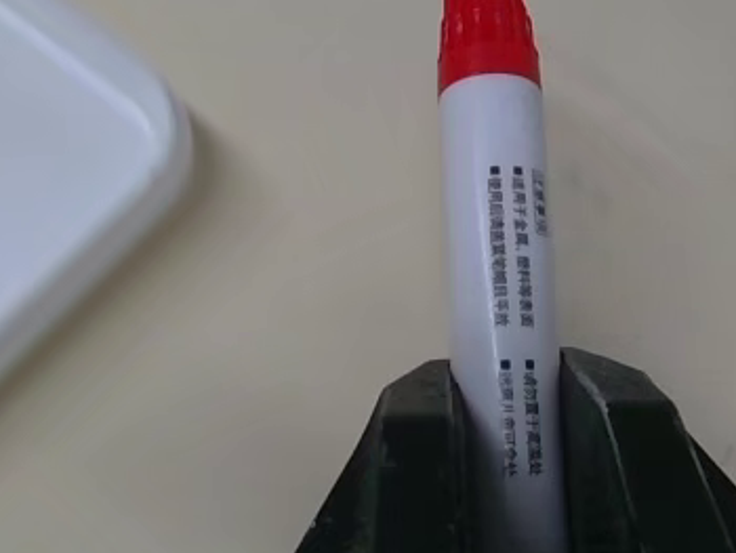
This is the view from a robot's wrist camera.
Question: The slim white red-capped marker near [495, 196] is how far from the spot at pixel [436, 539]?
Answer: Roughly 41 mm.

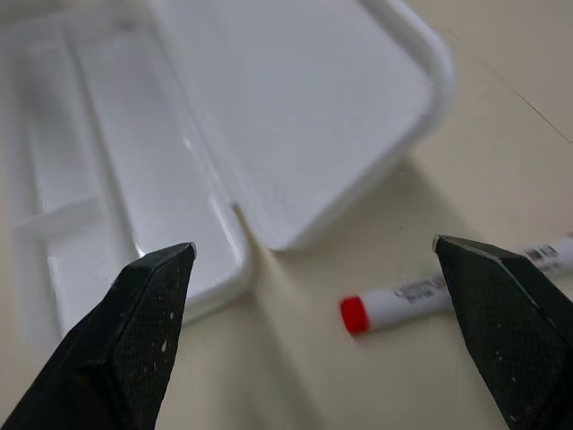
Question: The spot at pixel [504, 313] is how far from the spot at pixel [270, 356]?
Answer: Roughly 104 mm.

